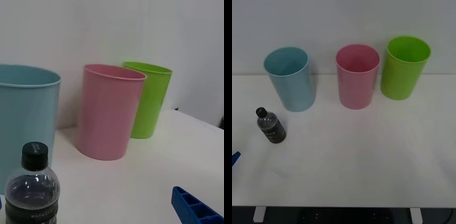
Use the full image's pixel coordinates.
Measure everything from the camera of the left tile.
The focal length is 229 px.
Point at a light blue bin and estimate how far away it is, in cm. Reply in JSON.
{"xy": [13, 121], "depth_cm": 37.1}
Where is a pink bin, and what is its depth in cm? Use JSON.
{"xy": [108, 109], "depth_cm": 54.1}
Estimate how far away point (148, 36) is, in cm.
79.4
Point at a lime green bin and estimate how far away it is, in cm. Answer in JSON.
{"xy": [148, 98], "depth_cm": 68.4}
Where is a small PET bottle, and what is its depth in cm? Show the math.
Position in the image: (31, 216)
Endpoints: (5, 206), (57, 206)
Apparent span = 57 - 5 = 52 px
True span ~ 6.3 cm
Depth = focal length * true span / apparent span = 229 * 6.3 / 52 = 27.7 cm
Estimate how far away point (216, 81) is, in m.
1.24
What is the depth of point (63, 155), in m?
0.60
